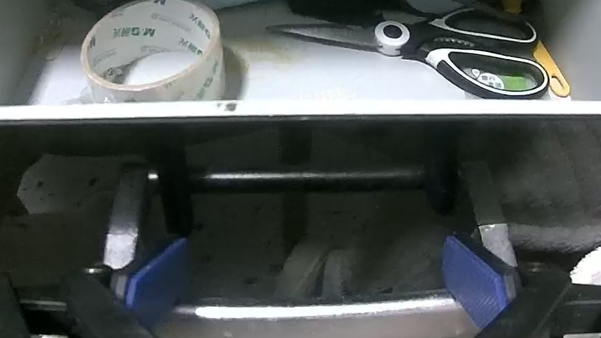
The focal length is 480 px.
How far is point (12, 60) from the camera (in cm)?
30.1
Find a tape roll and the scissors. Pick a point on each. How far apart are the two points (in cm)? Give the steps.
Tape roll: pixel (171, 37), depth ~ 33.1 cm
Scissors: pixel (481, 52), depth ~ 34.7 cm
Difference in the image plane ~ 22.8 cm
Depth difference = 34.7 - 33.1 = 1.6 cm
Total distance = sqrt(difference in the image plane**2 + depth difference**2) = sqrt(22.8**2 + 1.6**2) = 22.9 cm
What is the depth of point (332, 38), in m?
0.36
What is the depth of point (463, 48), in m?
0.35
